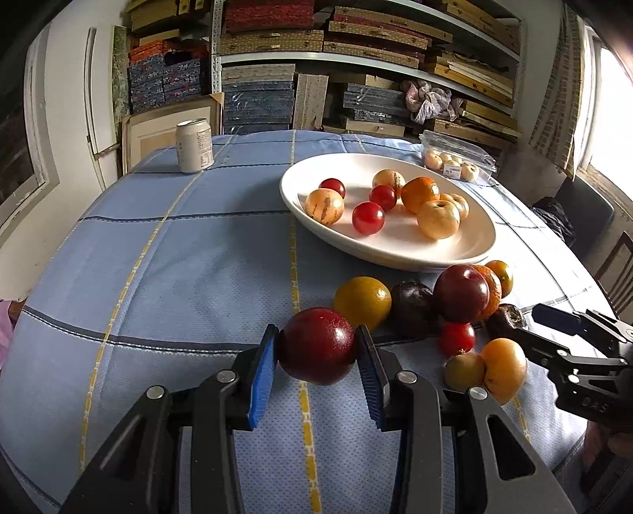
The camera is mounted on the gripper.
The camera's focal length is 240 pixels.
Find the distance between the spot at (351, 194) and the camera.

299 millimetres or so.

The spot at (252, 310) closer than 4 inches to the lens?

no

